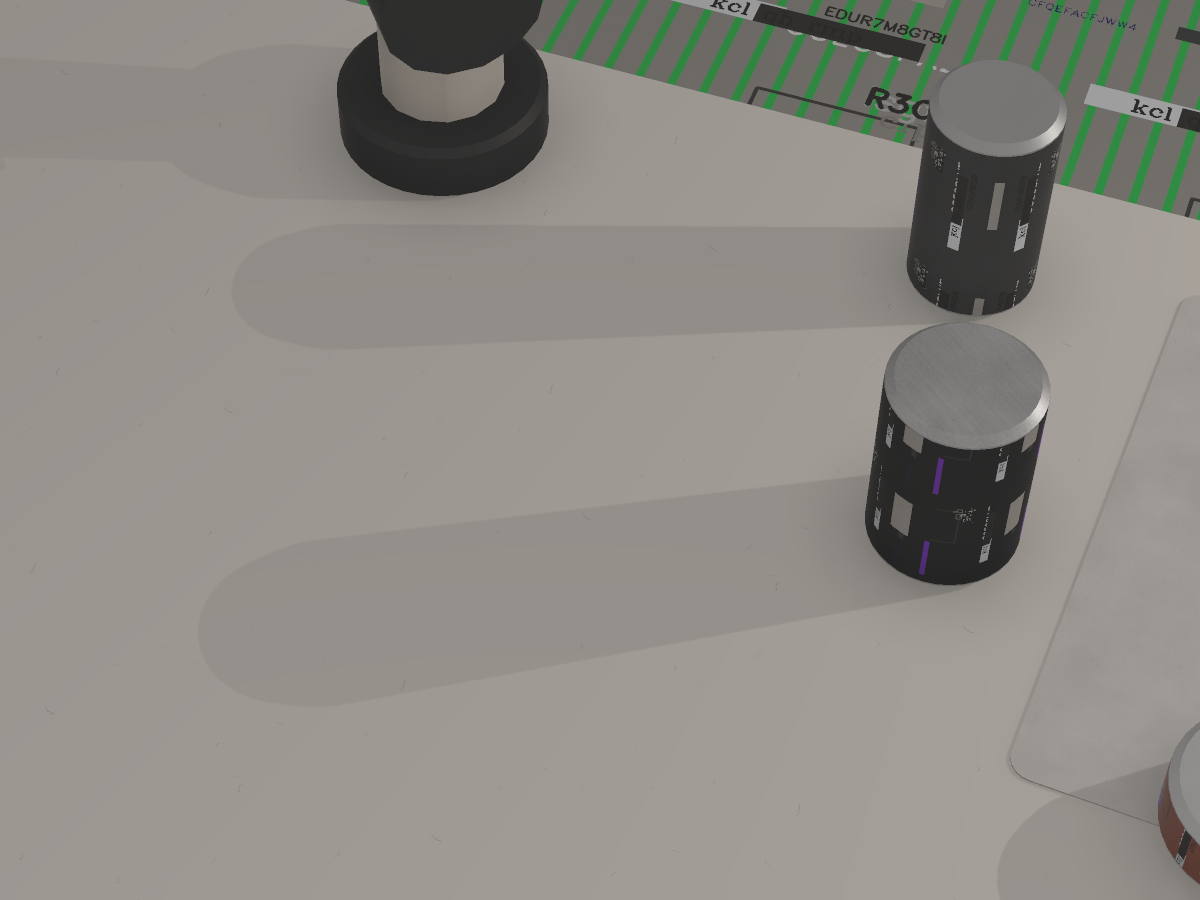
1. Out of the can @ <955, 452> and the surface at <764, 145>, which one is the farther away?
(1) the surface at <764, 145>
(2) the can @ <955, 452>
1
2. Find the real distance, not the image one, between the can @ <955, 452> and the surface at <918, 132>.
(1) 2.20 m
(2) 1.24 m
2
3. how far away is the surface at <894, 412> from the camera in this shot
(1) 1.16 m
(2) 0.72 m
1
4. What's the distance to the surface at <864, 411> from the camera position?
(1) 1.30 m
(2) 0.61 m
1
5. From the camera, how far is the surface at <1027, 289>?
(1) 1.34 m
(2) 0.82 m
1
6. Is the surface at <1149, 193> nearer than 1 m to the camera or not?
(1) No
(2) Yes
1
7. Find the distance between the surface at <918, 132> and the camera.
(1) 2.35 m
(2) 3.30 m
1
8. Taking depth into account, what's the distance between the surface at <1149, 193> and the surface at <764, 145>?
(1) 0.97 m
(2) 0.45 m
1
